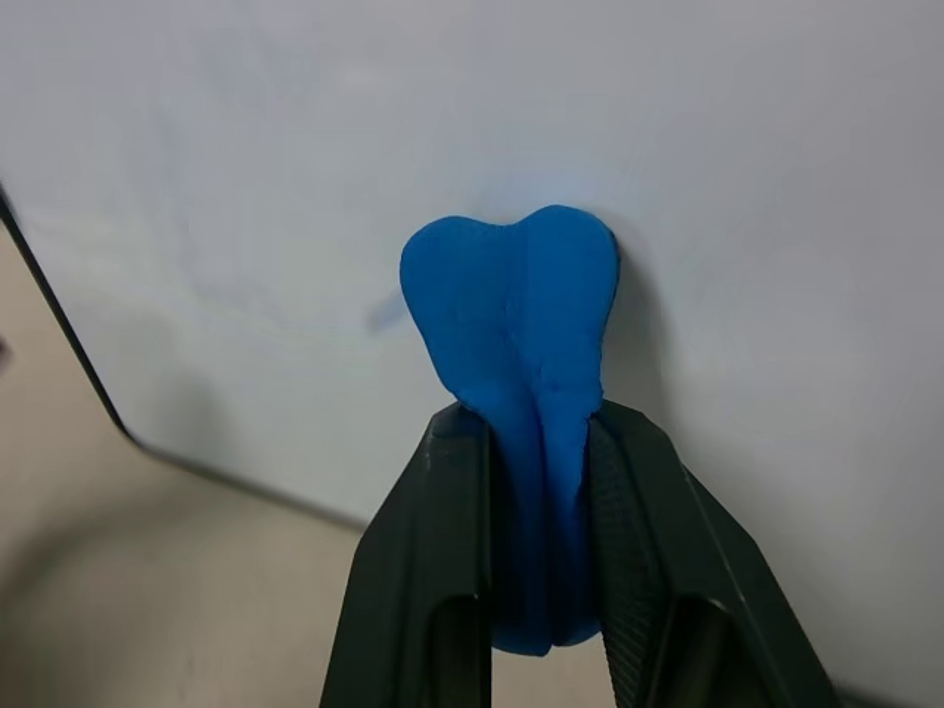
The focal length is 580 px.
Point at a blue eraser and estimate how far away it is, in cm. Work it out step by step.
Location: (509, 303)
Opposite edges: (504, 226), (550, 645)
Size in the image = sqrt((550 - 504)^2 + (645 - 226)^2) = 422 px
Actual size: about 6.2 cm
Depth = focal length * actual size / size in the image = 580 * 6.2 / 422 = 8.5 cm
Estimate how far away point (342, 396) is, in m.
0.149
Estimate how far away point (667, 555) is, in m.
0.061
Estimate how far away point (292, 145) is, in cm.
11.0
